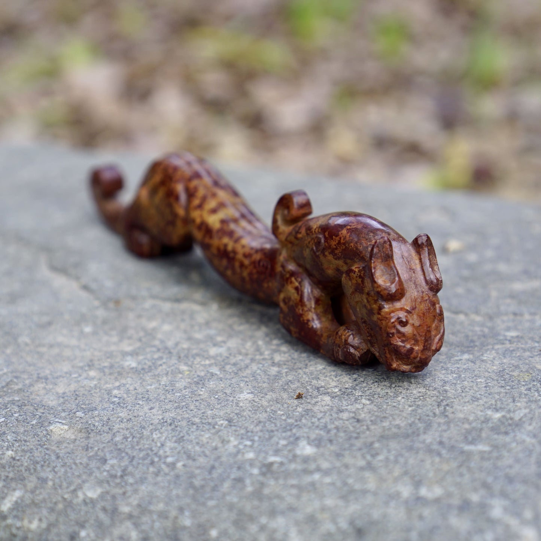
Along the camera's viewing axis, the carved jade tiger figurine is 0.257 m out.
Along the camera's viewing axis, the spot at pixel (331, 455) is 0.219 m out.
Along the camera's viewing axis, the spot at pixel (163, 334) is 0.275 m out.
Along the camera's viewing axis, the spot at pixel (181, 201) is 0.292 m out.
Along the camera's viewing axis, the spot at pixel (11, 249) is 0.333 m out.
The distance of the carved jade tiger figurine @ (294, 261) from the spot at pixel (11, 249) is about 0.118 m.
